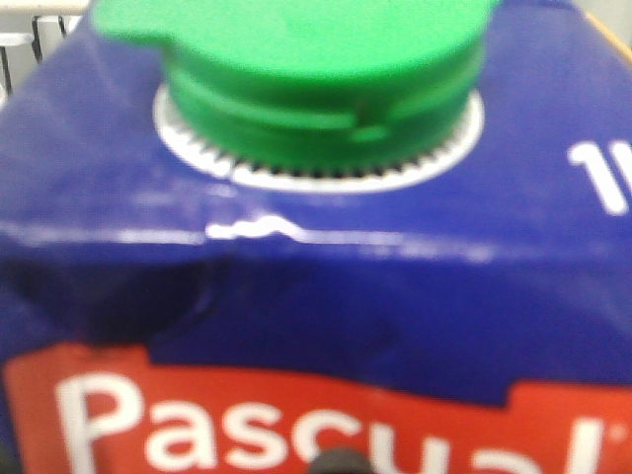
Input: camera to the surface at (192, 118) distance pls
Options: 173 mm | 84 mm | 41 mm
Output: 84 mm
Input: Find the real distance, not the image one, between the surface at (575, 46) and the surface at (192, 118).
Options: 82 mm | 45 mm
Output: 82 mm
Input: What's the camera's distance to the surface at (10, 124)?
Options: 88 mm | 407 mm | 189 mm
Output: 88 mm
